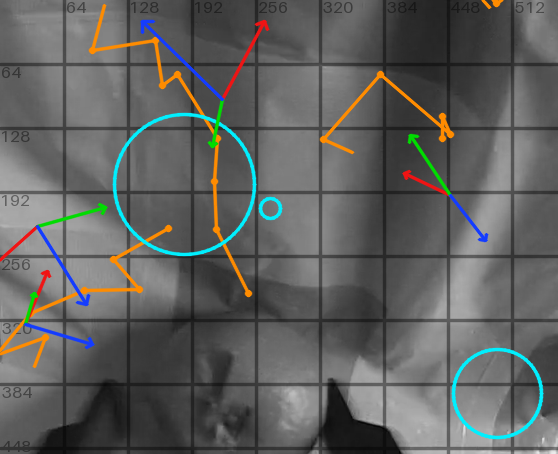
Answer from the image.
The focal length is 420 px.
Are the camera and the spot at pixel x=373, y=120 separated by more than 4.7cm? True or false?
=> true
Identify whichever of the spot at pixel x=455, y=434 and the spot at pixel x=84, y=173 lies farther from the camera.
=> spot at pixel x=455, y=434
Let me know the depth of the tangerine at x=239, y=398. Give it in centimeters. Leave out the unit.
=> 8.4
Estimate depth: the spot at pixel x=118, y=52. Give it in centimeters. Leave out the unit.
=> 6.3
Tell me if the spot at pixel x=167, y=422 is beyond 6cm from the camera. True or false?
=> true
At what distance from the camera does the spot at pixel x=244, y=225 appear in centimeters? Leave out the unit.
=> 8.9
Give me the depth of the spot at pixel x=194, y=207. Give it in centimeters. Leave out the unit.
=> 8.7
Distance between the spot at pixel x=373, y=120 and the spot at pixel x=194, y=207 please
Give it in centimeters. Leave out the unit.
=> 4.1
